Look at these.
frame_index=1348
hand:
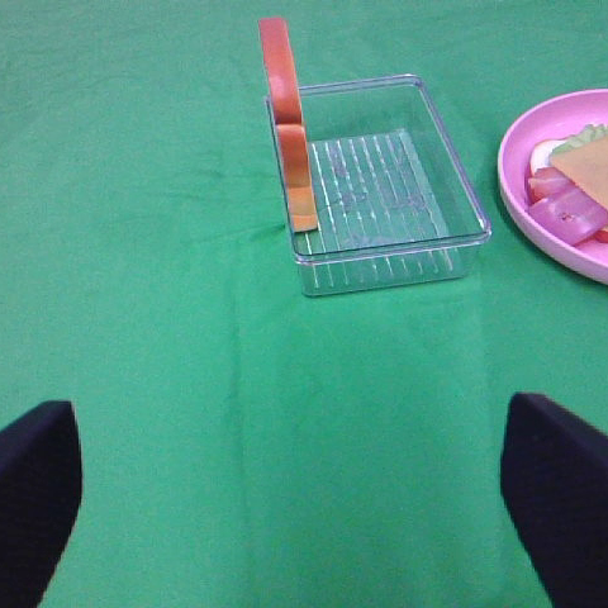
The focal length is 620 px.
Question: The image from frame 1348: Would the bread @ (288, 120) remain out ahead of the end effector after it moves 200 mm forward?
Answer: yes

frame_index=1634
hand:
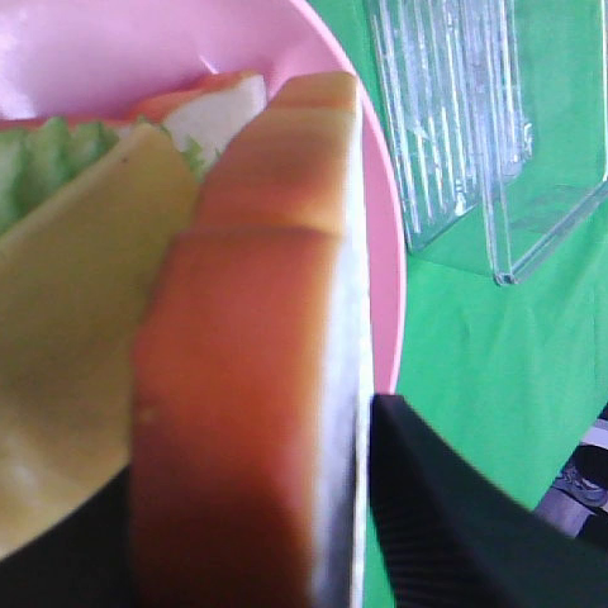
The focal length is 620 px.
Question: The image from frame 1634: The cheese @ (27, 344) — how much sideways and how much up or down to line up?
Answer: left 50 mm and up 17 mm

